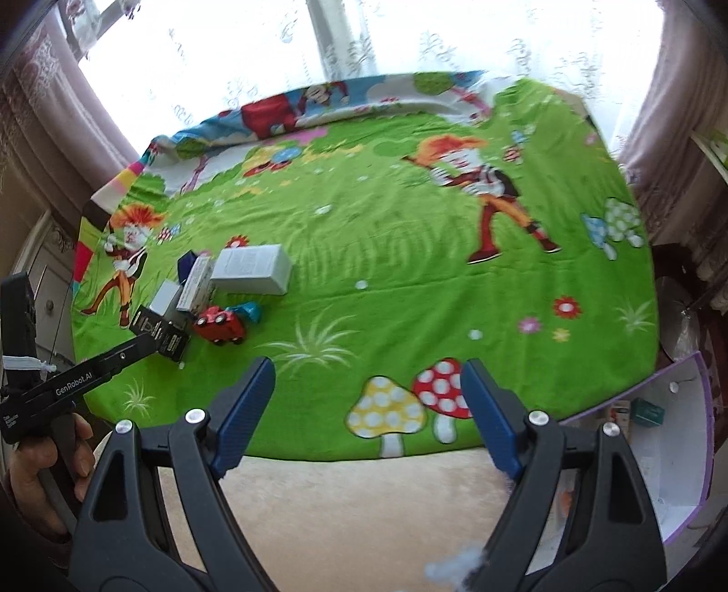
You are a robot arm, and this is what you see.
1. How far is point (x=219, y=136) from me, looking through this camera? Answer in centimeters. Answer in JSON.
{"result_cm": 50.2}
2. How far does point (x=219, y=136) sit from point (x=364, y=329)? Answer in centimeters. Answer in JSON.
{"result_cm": 55.4}
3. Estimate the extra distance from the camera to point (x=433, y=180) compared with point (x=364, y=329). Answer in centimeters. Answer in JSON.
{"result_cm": 9.2}
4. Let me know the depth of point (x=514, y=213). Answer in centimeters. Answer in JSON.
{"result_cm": 30.2}
